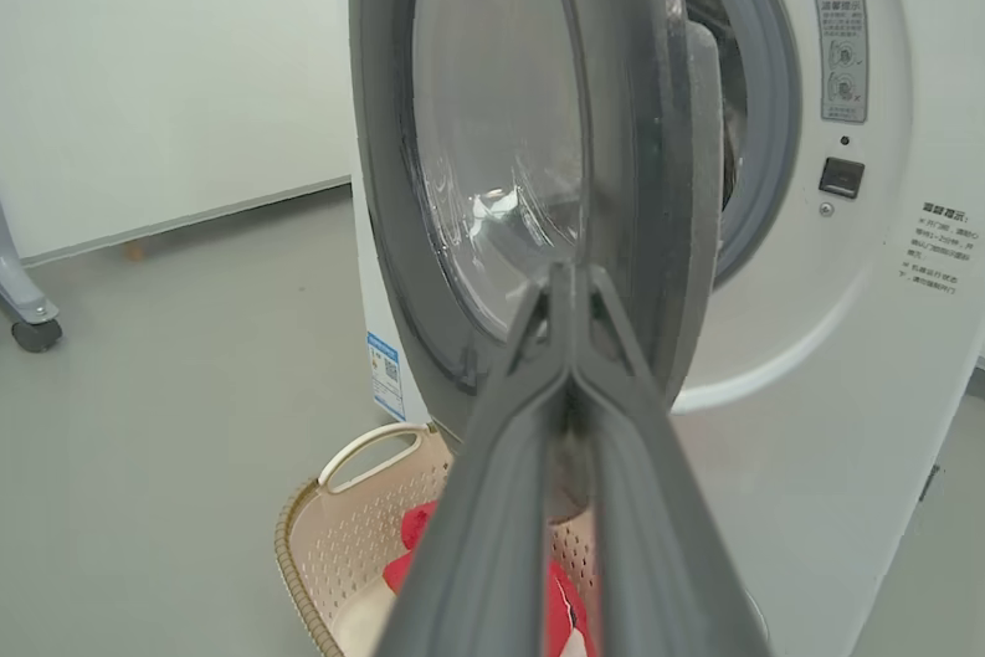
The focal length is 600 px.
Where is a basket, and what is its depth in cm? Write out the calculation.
Pixel: (339, 542)
Endpoints: (307, 629), (395, 424)
Size in pixels = √((395 − 307)² + (629 − 424)²) = 223 px
True size ≈ 19.1 cm
Distance from the camera = focal length × true size / size in pixels = 600 × 19.1 / 223 = 51.4 cm
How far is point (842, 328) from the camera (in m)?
0.360
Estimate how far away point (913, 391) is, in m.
0.343
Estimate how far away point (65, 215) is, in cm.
105.0
